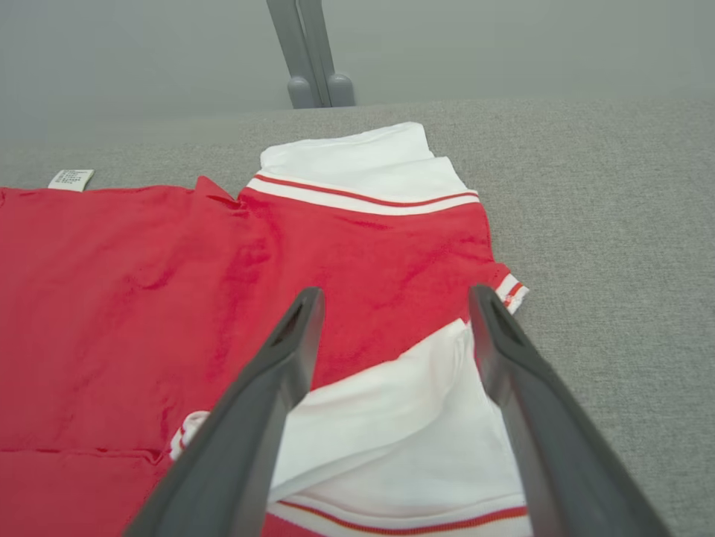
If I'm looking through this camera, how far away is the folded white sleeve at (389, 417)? 151 mm
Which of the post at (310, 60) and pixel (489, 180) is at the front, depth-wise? pixel (489, 180)
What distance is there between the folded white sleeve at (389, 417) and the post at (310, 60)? 589 mm
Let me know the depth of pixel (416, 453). 150 mm
